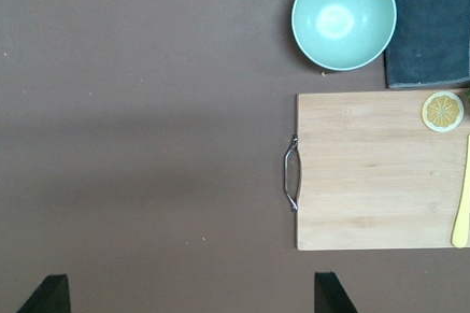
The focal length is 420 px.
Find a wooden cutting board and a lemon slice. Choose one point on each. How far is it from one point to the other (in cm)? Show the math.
Wooden cutting board: at (382, 175), depth ≈ 60.7 cm
Lemon slice: at (444, 108), depth ≈ 58.5 cm
Offset across the image ≈ 12.7 cm
Depth offset = 60.7 - 58.5 = 2.2 cm
Total distance = sqrt(offset across the image^2 + depth offset^2) = sqrt(12.7^2 + 2.2^2) = 12.9 cm
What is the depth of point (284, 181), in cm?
62.0
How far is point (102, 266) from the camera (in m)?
0.653
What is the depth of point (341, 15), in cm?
57.2
